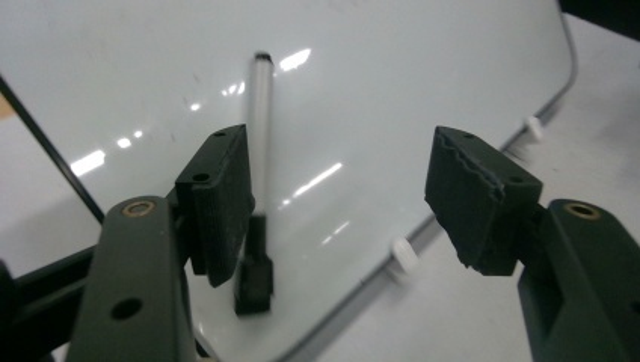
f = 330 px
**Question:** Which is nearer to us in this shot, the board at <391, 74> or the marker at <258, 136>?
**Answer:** The marker.

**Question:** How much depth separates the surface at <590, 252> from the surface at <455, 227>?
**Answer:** 3.5cm.

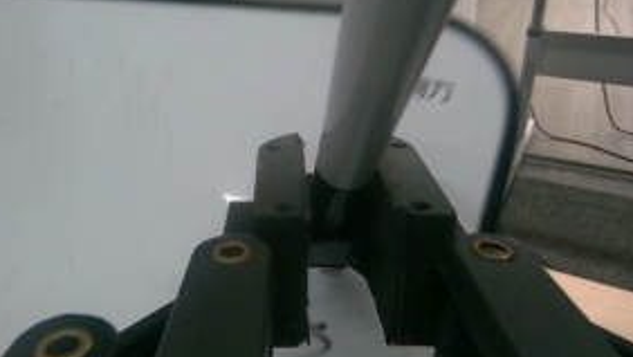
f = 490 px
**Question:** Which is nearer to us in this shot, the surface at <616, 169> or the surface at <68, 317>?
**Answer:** The surface at <68, 317>.

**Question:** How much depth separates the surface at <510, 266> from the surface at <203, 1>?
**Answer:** 9.0cm.

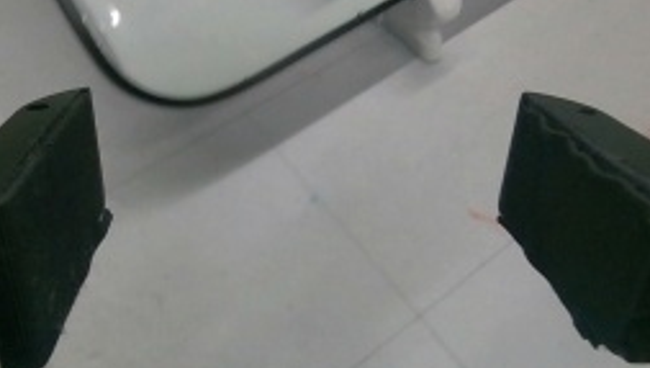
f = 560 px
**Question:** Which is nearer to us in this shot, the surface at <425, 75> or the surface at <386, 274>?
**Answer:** The surface at <386, 274>.

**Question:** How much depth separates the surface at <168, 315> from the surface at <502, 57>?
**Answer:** 6.3cm.

